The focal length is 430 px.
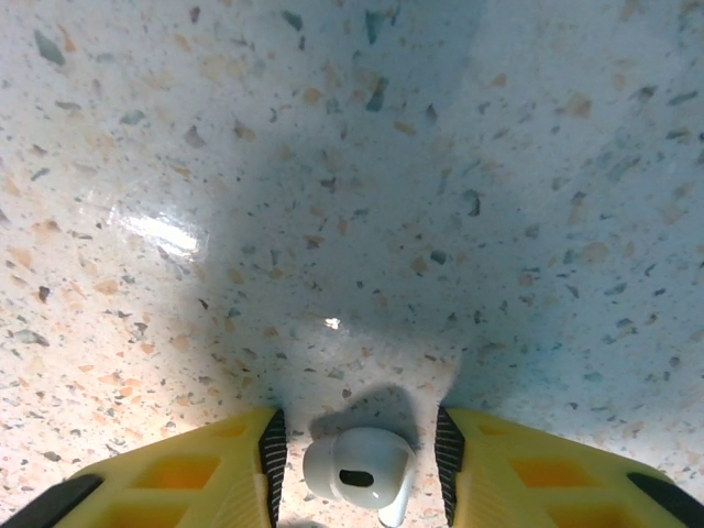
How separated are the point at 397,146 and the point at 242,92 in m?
0.023

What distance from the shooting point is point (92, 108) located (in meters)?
0.061

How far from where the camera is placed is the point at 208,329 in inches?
3.17

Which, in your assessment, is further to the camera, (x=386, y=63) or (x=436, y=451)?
(x=436, y=451)

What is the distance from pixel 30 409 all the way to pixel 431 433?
8.7 cm

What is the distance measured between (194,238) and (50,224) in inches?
0.94

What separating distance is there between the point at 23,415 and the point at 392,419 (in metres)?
0.081

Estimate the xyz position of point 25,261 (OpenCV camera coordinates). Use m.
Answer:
(-0.057, -0.001, 0.074)

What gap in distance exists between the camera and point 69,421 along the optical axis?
0.309ft

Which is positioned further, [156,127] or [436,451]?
[436,451]

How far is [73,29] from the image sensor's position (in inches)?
2.22

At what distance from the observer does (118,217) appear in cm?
7.0

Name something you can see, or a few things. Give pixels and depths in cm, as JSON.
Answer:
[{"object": "white earbud", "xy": [358, 472], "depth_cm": 8.3}, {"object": "table", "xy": [331, 165], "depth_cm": 6.5}]

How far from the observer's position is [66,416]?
0.093 metres

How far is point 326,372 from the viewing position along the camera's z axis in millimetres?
85

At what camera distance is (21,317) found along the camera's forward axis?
0.263 feet

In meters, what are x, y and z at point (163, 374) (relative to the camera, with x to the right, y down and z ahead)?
(-0.038, 0.021, 0.086)
